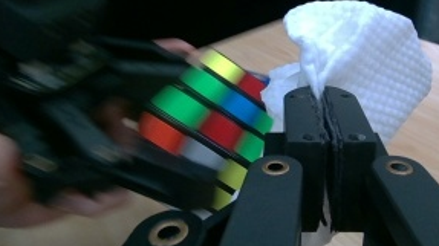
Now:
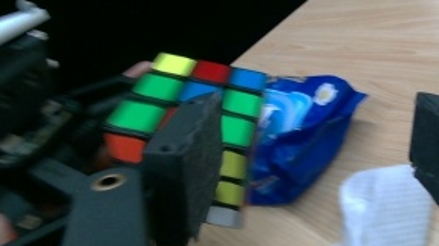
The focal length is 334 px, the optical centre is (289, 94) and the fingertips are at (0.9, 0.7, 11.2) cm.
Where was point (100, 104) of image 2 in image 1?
[128, 64]
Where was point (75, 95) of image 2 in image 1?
[107, 44]
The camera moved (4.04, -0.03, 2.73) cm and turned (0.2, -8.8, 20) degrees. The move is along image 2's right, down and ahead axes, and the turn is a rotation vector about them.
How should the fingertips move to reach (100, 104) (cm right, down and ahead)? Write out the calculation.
In image 1: (128, 64)
Lens distortion: small
Corrected for the turn = (128, 64) rotated by (-0.2, 8.8, -20) degrees = (186, 112)
Shift in x = 186 - 100 = 86 px
Pixels from centre = 186 - 289 = -103 px
Depth = (focal length × move right - pixels from centre × move ahead) / shift = (334 × 4.04 - (-103) × 2.73) / 86 = (1349.36 - (-281.19)) / 86 = 1630.55 / 86 = 19.0 cm
Right of the camera ≈ -10.9 cm
Down from the camera ≈ 0.6 cm
From the fingertips = (right, down, depth) - fingertips = (-10.9, 0.6, 19.0) - (0.9, 0.7, 11.2) = (-11.8, -0.1, 7.8) cm
Between the fingers? no
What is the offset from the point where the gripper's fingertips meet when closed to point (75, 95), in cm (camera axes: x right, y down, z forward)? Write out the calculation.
In image 1: (107, 44)
Lens distortion: small
Corrected for the turn = (107, 44) rotated by (-0.2, 8.8, -20) degrees = (163, 101)
Shift in x = 163 - 75 = 88 px
Pixels from centre = 163 - 289 = -126 px
Depth = (focal length × move right - pixels from centre × move ahead) / shift = (334 × 4.04 - (-126) × 2.73) / 88 = (1349.36 - (-343.98)) / 88 = 1693.34 / 88 = 19.2 cm
Right of the camera = (x - centre x) × depth / focal length = (75 - 289) × 19.2 / 334 = -12.3 cm
Down from the camera = (y - centre y) × depth / focal length = (95 - 94) × 19.2 / 334 = 0.1 cm
From the fingertips = (right, down, depth) - fingertips = (-12.3, 0.1, 19.2) - (0.9, 0.7, 11.2) = (-13.2, -0.6, 8.0) cm
Between the fingers? no
